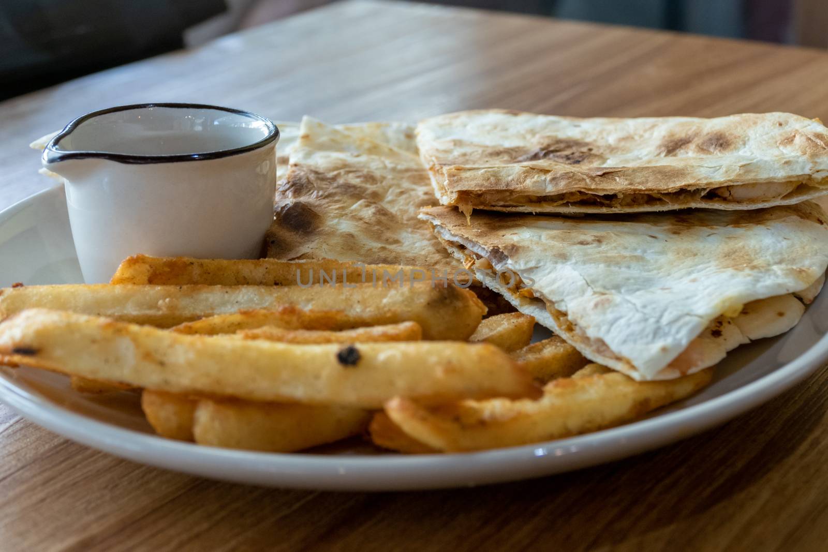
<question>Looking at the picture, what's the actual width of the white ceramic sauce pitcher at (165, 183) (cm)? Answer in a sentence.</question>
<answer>The width of the white ceramic sauce pitcher at (165, 183) is 6.1 cm.</answer>
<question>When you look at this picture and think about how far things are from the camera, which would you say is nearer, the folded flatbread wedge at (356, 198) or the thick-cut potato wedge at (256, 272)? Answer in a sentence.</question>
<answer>Measured from the camera, the closer of the folded flatbread wedge at (356, 198) and the thick-cut potato wedge at (256, 272) is the thick-cut potato wedge.</answer>
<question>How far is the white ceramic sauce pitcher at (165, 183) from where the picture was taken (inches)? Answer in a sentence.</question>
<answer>Measured from the camera, the white ceramic sauce pitcher at (165, 183) is 13.4 in away.</answer>
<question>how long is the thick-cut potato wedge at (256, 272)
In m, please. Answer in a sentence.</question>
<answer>The longest measurement of the thick-cut potato wedge at (256, 272) is around 0.094 m.</answer>
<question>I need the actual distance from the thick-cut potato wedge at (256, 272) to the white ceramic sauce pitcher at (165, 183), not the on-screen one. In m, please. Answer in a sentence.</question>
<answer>The white ceramic sauce pitcher at (165, 183) lies at a distance from the thick-cut potato wedge at (256, 272) of about 0.040 m.</answer>
